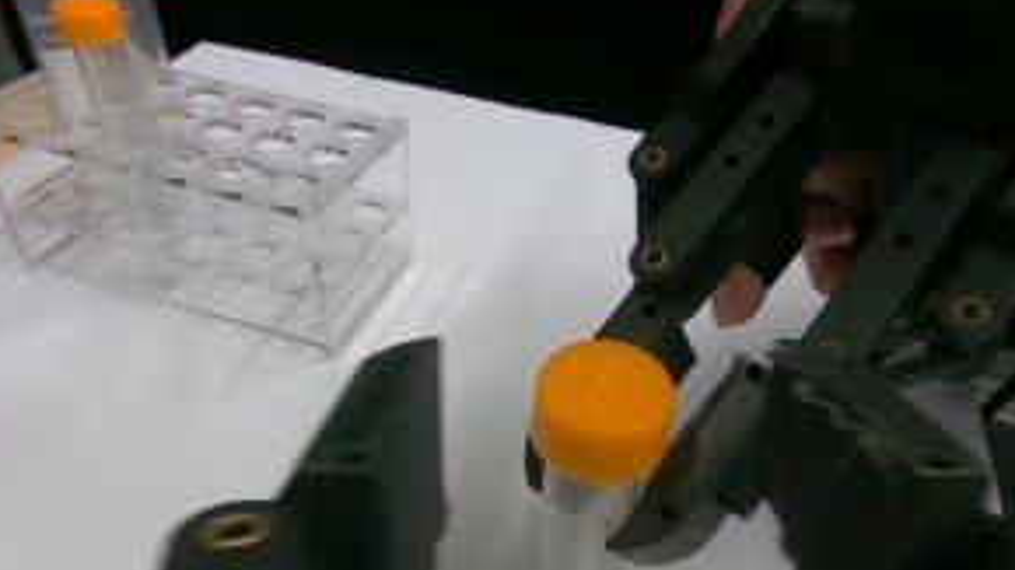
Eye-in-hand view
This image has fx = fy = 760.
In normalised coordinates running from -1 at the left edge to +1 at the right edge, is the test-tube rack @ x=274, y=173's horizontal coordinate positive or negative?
negative

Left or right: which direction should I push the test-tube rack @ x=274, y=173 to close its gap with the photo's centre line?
right

